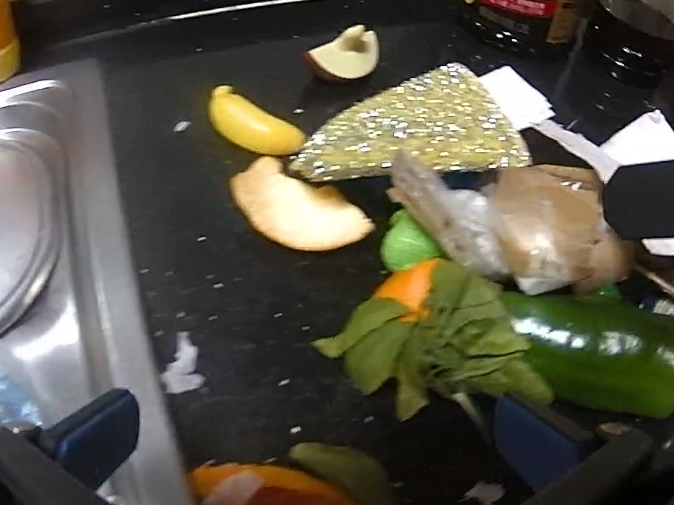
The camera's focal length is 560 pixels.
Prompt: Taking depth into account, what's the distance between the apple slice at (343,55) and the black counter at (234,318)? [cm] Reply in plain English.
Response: The distance is about 19.4 centimeters.

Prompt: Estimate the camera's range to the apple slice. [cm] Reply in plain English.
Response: The depth is 34.2 centimeters.

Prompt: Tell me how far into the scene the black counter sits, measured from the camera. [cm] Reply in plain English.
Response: Approximately 24.1 centimeters.

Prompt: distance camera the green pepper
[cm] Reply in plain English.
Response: 19.3 centimeters.

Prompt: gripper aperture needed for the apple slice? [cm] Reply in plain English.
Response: 3.2 centimeters

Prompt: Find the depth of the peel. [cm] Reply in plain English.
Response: Approximately 25.9 centimeters.

